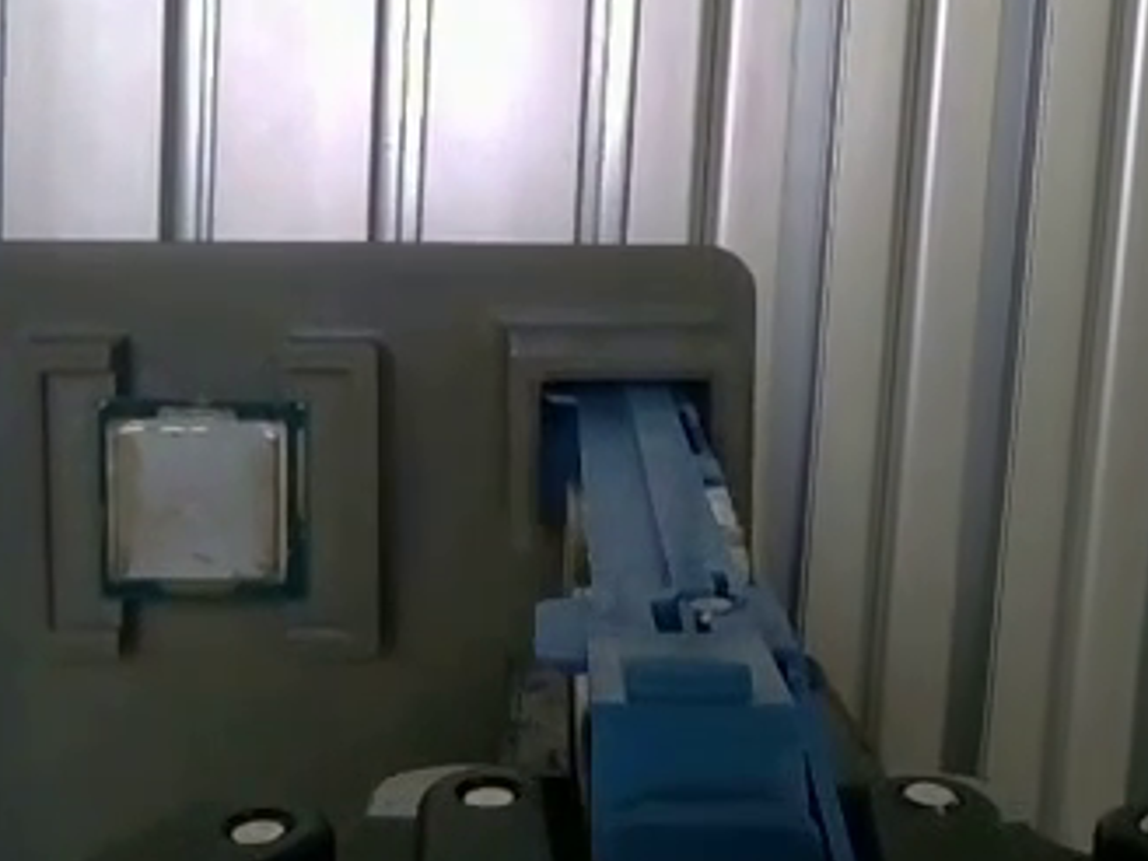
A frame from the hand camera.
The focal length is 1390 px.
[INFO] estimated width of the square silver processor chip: 32 millimeters
